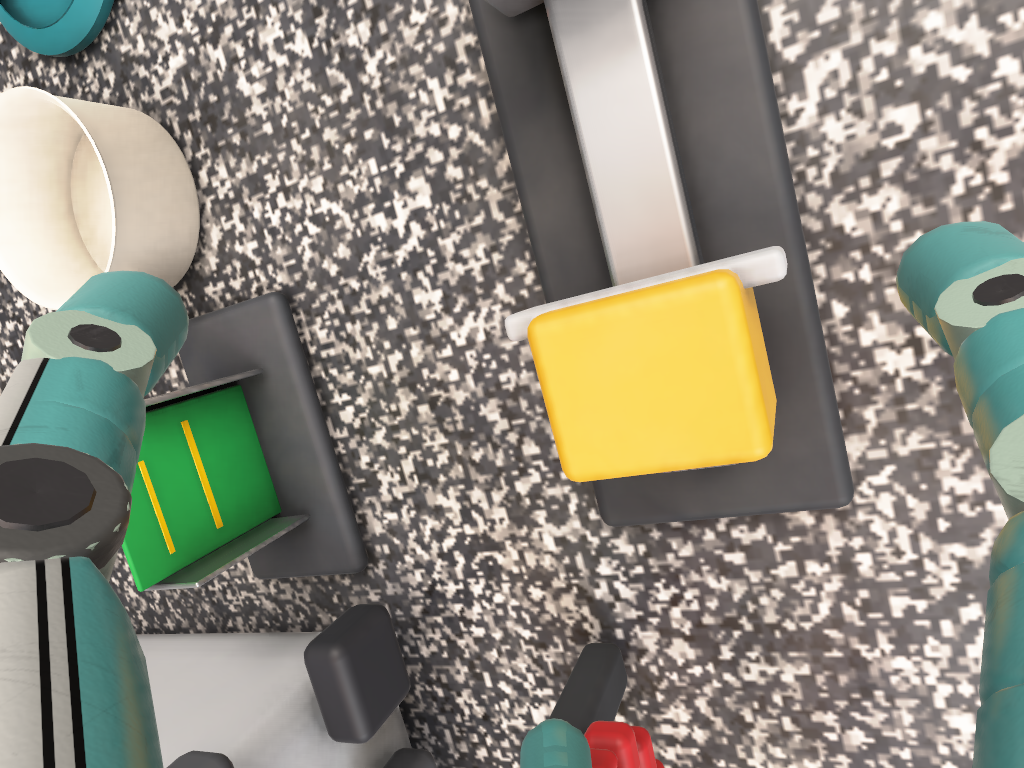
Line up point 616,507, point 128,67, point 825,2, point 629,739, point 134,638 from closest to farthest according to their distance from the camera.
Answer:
point 134,638 → point 629,739 → point 825,2 → point 616,507 → point 128,67

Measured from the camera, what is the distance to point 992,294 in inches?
3.48

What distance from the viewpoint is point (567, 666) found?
1.141 ft

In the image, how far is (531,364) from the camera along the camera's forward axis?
0.315 m

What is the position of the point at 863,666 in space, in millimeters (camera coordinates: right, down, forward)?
(156, 125, 286)

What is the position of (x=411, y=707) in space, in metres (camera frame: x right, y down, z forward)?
(-0.063, 0.201, 0.400)

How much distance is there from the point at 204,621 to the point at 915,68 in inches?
20.33

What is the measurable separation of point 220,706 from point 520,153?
31.9 cm

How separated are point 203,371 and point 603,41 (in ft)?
0.945

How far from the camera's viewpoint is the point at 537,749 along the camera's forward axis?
0.525 feet

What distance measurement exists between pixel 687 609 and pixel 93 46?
1.499ft

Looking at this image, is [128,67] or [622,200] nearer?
[622,200]

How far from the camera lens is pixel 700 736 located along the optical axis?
12.82 inches

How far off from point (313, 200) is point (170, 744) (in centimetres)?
28.4

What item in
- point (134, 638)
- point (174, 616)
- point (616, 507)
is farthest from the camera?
point (174, 616)

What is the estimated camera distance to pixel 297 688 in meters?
0.341

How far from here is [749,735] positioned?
31.5 centimetres

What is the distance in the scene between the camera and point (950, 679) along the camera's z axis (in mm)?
273

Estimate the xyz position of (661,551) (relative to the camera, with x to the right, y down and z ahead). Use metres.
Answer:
(0.072, 0.081, 0.311)

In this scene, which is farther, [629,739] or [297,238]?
[297,238]

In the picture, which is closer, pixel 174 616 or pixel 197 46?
pixel 197 46

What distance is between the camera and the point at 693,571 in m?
0.307

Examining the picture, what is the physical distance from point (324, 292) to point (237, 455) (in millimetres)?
105
